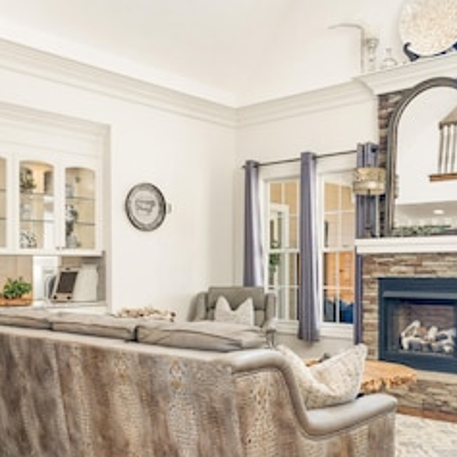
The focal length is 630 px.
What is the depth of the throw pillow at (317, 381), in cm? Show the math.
Endpoints: (277, 349), (367, 349)
True size ≈ 36.7 cm
Size in the image = 367 - 277 = 90 px
Depth = focal length · true size / size in the image = 630 · 36.7 / 90 = 256.9 cm
